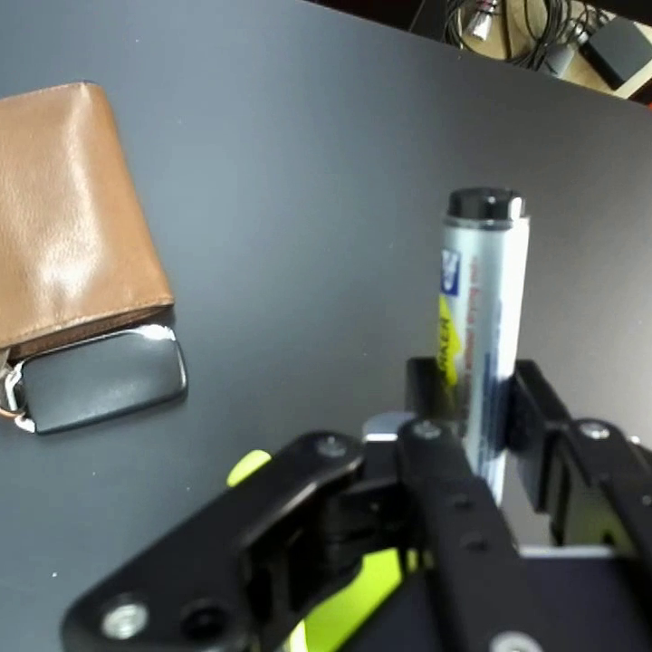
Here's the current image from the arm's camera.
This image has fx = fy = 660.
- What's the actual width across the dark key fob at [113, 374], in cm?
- 3.5cm
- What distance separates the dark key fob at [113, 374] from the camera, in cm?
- 28.7cm
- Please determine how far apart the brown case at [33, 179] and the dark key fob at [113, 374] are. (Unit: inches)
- 3.6in
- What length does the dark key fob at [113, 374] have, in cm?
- 7.0cm
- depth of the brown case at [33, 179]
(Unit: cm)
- 28.5cm
